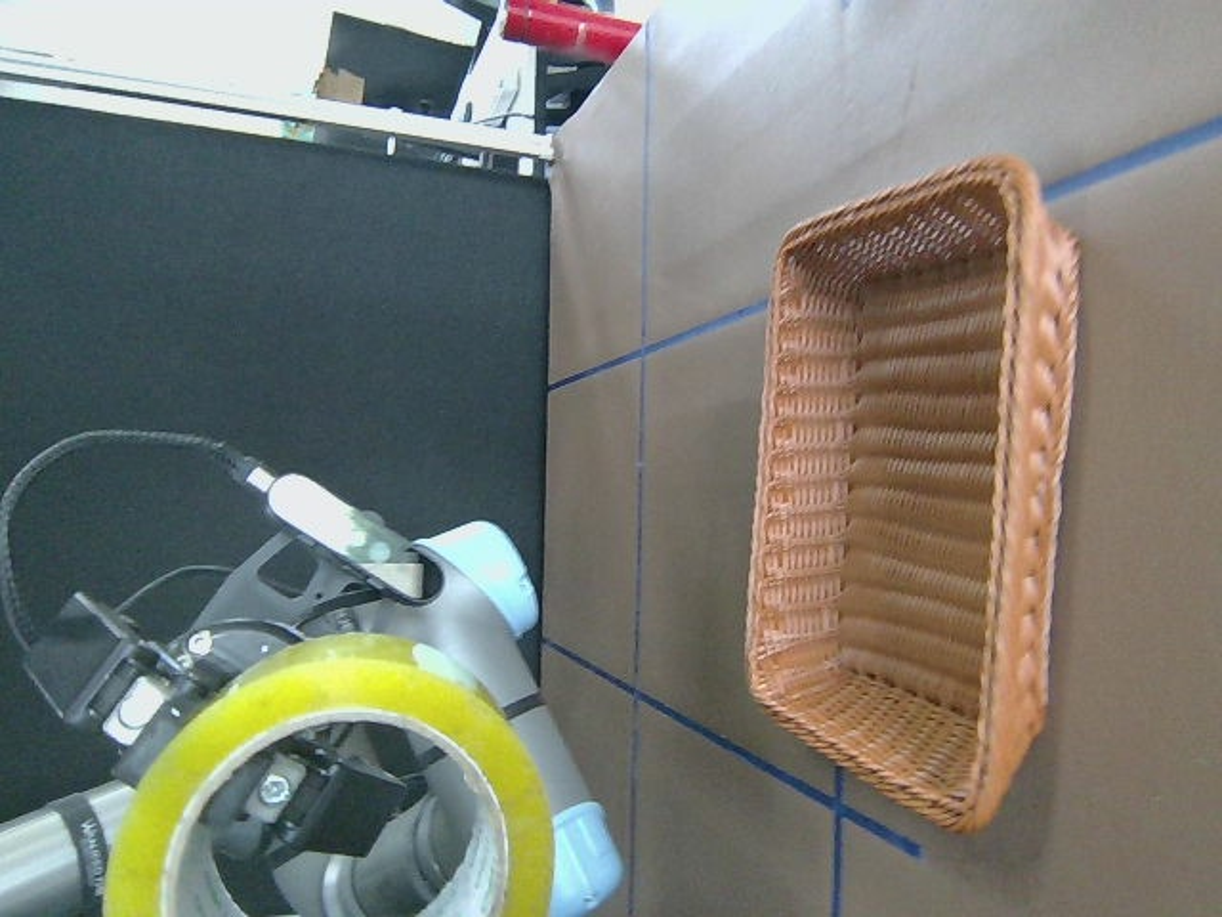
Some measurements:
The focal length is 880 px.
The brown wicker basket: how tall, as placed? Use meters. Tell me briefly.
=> It stands 0.070 m high.
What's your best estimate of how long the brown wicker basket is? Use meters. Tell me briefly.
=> I'd guess 0.348 m.
